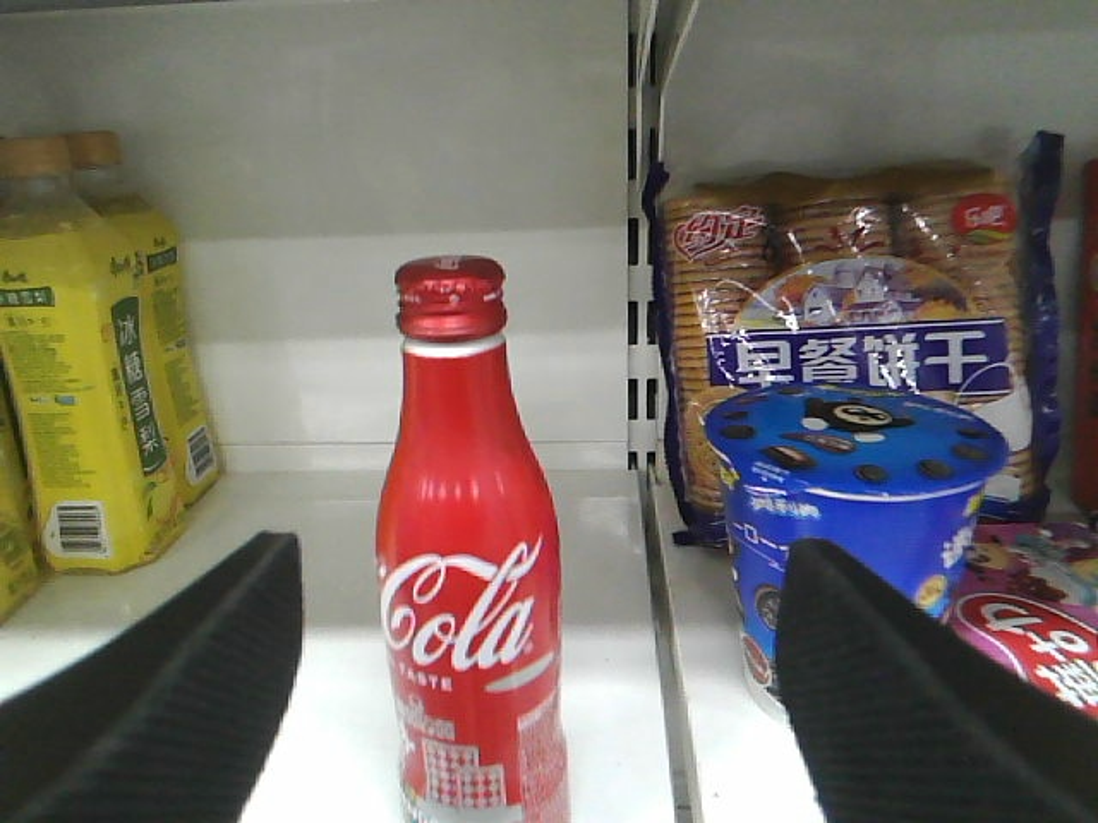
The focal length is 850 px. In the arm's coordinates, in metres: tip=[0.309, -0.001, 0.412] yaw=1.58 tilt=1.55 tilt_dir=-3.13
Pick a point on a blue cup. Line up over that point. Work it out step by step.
Blue cup: at (848, 498)
Where the gripper would land: below the picture
Error right in the picture ≈ 0.090 m
Error up in the picture ≈ 0.126 m
Picture right, in the arm's axes = (cos(yaw), sin(yaw)) = (cos(1.58), sin(1.58)) = (-0.009, 1.000)
Picture up, in the arm's axes = (-sin(yaw), cos(yaw)) = (-1.000, -0.009)
Move = error right × picture right + error up × picture up = 0.090 × (-0.009, 1.000) + 0.126 × (-1.000, -0.009) = (-0.127, 0.089) m
Goal = tip + move = (0.309, -0.001) + (-0.127, 0.089) = (0.182, 0.088) m
Distance to move = √((-0.127)² + 0.089²) = 0.155 m
Lined up before the move (within 0.02 m)? 0.155 ≥ 0.02, so no
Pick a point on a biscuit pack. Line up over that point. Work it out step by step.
Biscuit pack: at (848, 342)
Where the gripper would land: below the picture
Error right in the picture ≈ 0.142 m
Error up in the picture ≈ 0.280 m
Picture right, in the arm's axes = (cos(yaw), sin(yaw)) = (cos(1.58), sin(1.58)) = (-0.009, 1.000)
Picture up, in the arm's axes = (-sin(yaw), cos(yaw)) = (-1.000, -0.009)
Move = error right × picture right + error up × picture up = 0.142 × (-0.009, 1.000) + 0.280 × (-1.000, -0.009) = (-0.281, 0.139) m
Goal = tip + move = (0.309, -0.001) + (-0.281, 0.139) = (0.028, 0.138) m
Distance to move = √((-0.281)² + 0.139²) = 0.313 m
Lined up before the move (within 0.02 m)? 0.313 ≥ 0.02, so no
